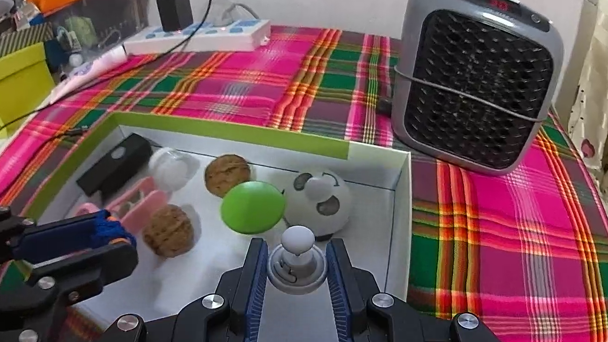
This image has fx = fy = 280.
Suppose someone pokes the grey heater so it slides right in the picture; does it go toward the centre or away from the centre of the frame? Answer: away from the centre
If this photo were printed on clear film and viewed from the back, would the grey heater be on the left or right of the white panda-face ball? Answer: left
